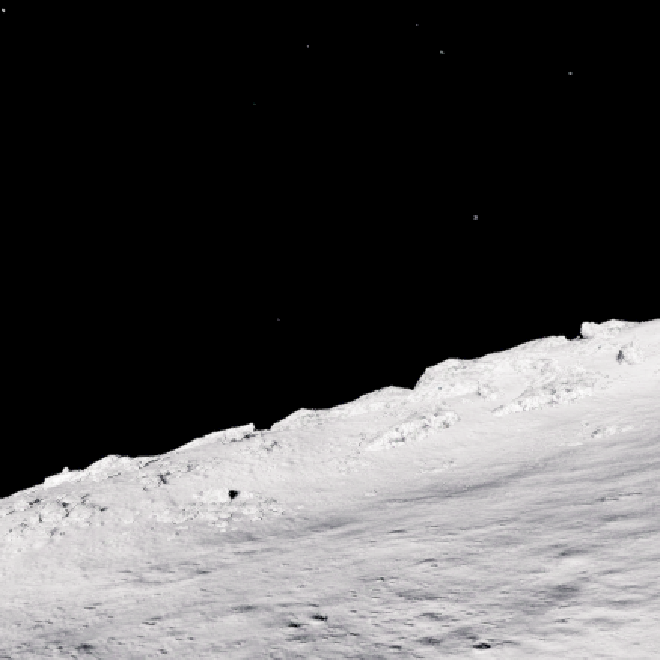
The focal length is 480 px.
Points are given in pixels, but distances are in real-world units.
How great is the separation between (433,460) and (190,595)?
98.6 ft

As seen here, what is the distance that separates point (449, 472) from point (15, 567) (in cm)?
3518

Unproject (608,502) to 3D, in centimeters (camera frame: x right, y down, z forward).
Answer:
(1370, 858, 2399)

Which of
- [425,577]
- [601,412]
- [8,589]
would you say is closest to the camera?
[425,577]

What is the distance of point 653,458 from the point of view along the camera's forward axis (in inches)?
1251

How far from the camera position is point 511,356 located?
74.5 m

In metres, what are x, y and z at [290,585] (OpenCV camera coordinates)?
(-1.89, 12.01, 22.42)

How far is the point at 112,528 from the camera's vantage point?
38.6 metres

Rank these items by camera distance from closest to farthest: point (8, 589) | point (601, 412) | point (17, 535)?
1. point (8, 589)
2. point (17, 535)
3. point (601, 412)

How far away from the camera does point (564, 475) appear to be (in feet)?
109

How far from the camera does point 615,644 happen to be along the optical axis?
43.9 feet

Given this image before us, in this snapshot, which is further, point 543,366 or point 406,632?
point 543,366

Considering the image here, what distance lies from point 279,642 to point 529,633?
841 cm

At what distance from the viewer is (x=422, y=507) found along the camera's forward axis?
33.3 meters

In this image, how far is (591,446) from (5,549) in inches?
1913

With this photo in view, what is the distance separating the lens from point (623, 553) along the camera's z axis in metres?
18.2

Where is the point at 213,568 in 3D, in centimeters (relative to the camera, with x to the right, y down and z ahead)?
(-685, 1405, 2797)

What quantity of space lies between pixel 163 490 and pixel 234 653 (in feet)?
105

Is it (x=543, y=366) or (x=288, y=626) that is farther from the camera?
(x=543, y=366)

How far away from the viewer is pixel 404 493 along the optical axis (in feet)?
130

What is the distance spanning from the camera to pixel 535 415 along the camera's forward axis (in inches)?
2132

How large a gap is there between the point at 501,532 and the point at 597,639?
978 cm

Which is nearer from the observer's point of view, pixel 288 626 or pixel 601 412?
pixel 288 626
